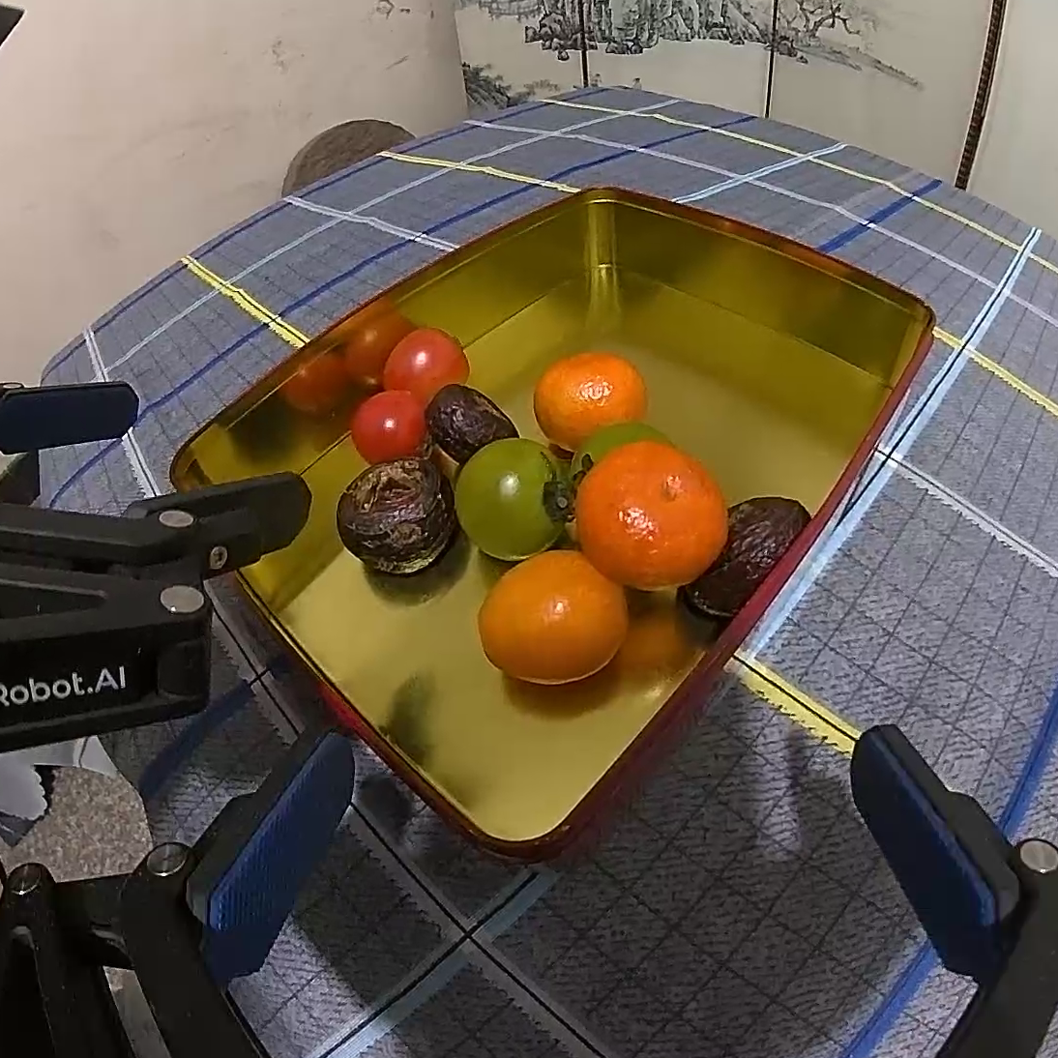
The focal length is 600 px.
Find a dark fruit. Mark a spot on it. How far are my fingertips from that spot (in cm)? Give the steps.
Where the fingertips would meet: at (606, 722), depth ~ 12.9 cm
Dark fruit: at (399, 507), depth ~ 17.4 cm
Forward = object depth - fingertip depth = 17.4 - 12.9 = 4.5 cm
Right of the fingertips ~ -6.3 cm
Down from the fingertips ~ -5.2 cm
Distance = sqrt(forward**2 + right**2 + down**2) = sqrt(4.5**2 + (-6.3)**2 + (-5.2)**2) = 9.3 cm
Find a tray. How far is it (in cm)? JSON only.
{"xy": [776, 358], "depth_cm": 24.4}
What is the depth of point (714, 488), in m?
0.145
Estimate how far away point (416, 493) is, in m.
0.177
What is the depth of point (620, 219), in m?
0.258
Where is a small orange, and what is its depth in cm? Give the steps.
Position in the image: (582, 393)
Edge pixels: (537, 419), (637, 370)
Size in the image = sqrt((637 - 537)**2 + (419 - 370)**2) = 111 px
Real size ~ 3.8 cm
Distance from the camera = focal length * real size / size in the image = 600 * 3.8 / 111 = 20.5 cm
